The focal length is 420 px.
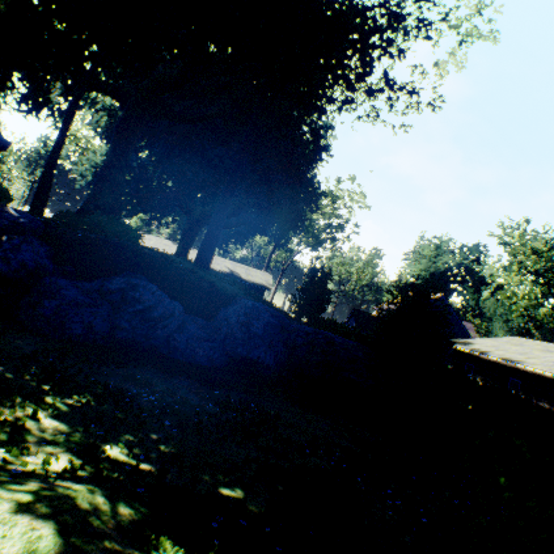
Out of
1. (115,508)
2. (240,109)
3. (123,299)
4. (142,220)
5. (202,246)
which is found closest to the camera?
(115,508)

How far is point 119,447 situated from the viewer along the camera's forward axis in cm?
679

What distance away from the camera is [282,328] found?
1649 cm

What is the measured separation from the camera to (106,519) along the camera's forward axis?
14.6 feet

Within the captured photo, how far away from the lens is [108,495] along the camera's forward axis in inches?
192

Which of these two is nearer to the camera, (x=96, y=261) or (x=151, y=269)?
(x=96, y=261)

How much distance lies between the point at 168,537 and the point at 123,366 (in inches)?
281

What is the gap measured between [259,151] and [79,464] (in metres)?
31.4

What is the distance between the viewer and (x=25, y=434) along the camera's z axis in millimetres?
6226

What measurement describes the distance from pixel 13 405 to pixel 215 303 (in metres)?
9.97

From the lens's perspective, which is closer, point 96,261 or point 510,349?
point 96,261

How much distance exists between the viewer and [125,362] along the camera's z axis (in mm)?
11776

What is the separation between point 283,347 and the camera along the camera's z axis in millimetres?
16075

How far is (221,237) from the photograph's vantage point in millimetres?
50697

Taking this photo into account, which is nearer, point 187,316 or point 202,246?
point 187,316

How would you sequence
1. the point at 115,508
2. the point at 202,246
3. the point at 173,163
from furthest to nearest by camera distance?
the point at 173,163 → the point at 202,246 → the point at 115,508

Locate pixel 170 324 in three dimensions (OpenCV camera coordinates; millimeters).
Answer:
(-3568, 1505, 14238)

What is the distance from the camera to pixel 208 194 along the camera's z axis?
4174cm

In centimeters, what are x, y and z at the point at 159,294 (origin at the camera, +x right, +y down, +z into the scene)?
(-396, 51, 1413)

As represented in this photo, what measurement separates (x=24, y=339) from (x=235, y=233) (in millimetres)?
40804

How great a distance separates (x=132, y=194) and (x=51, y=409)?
35613 mm

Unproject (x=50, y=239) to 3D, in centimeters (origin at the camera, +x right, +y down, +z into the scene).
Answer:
(-806, -139, 1474)

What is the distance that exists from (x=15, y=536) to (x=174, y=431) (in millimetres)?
4523
